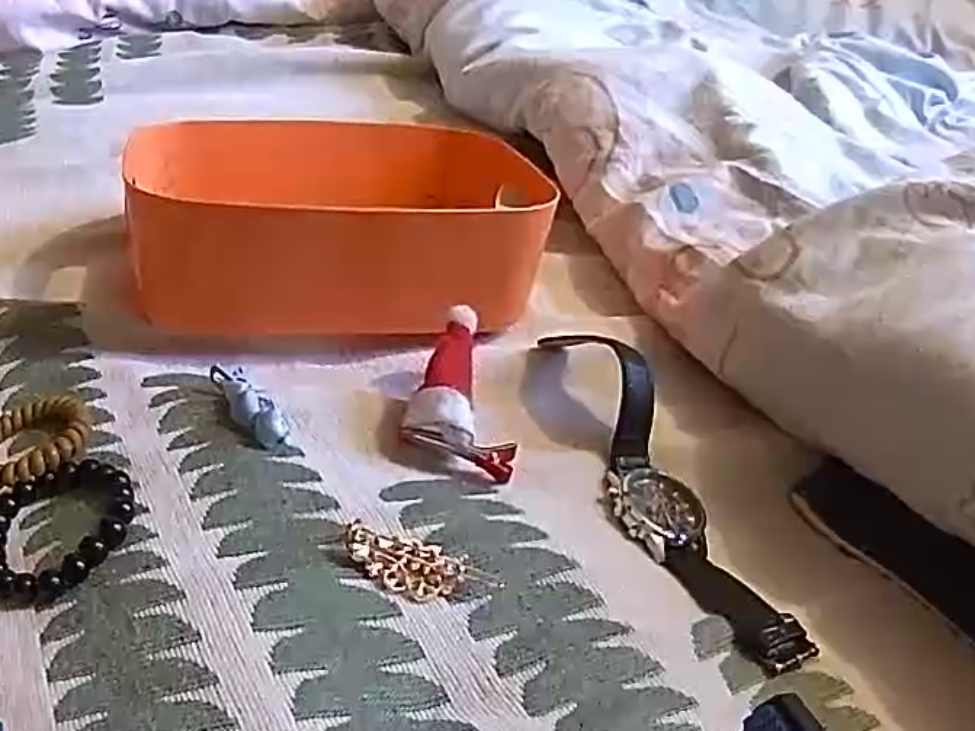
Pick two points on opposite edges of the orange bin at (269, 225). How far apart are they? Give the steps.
Real size ≈ 18.6 cm
Edges: (128, 228), (548, 228)
Size in the image = 548 − 128 = 420 px
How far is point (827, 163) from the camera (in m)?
0.478
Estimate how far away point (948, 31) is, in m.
1.090
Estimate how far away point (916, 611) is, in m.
0.312
